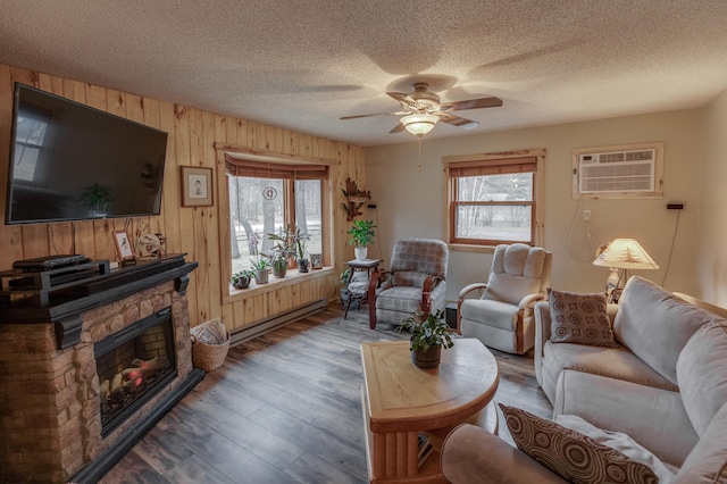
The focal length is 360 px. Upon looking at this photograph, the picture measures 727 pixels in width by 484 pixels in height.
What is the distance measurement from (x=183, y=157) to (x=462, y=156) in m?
3.30

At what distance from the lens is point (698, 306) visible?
89.6 inches

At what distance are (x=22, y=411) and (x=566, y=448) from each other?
2.54 metres

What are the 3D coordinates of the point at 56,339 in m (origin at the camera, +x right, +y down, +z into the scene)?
(-1.59, 0.50, 1.85)

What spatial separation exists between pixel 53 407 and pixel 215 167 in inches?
91.4

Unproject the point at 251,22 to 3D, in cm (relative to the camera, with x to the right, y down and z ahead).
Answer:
(-54, -107, 173)

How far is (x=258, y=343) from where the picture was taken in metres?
3.79

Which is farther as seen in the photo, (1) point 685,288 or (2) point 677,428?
(1) point 685,288

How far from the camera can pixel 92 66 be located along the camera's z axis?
224cm

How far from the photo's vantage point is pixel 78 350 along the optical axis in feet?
6.50

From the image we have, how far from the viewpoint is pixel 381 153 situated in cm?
543

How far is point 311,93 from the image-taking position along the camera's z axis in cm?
284

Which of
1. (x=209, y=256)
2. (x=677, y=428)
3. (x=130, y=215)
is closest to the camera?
(x=677, y=428)

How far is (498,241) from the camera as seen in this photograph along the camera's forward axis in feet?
15.2

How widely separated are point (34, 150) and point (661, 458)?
3.34 meters

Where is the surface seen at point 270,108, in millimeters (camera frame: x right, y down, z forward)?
(-853, -1230, 3281)

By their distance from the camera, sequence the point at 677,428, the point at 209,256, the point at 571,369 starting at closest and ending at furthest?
the point at 677,428
the point at 571,369
the point at 209,256

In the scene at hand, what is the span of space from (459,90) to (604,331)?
2.05m

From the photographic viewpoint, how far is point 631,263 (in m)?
3.06

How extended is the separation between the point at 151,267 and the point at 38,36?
4.69 ft

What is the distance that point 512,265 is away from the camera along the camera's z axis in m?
3.88

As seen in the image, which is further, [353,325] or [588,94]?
[353,325]

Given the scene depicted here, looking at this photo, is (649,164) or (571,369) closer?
(571,369)
